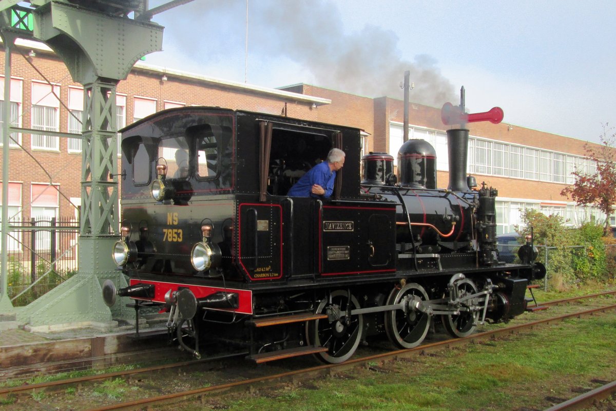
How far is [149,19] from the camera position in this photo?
30.1ft

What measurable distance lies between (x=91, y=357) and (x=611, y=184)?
23985 millimetres

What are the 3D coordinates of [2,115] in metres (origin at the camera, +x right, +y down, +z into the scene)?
(-10.04, -2.96, 19.48)

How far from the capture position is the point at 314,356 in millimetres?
7137

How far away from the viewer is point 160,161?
7.05m

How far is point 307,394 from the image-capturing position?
624 centimetres

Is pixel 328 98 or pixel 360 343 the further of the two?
pixel 328 98

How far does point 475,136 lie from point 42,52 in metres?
25.0

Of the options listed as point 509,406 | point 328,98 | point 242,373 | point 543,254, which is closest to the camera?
point 509,406

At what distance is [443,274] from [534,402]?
113 inches

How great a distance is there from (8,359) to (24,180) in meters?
14.7

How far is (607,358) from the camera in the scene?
793cm

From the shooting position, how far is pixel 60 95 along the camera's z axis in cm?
2016

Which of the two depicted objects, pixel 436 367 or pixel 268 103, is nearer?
pixel 436 367

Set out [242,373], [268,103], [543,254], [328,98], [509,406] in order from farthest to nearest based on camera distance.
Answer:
[328,98] → [268,103] → [543,254] → [242,373] → [509,406]

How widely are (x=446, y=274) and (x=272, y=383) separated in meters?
3.46

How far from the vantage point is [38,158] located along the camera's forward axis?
20.6m

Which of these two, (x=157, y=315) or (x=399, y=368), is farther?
(x=157, y=315)

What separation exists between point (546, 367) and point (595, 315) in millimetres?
5176

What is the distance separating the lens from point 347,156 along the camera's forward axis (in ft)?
23.8

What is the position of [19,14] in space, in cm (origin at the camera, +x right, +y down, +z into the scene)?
(-427, -282, 877)

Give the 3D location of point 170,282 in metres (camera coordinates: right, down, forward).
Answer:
(-1.56, 0.87, 6.71)

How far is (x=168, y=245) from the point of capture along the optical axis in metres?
6.90
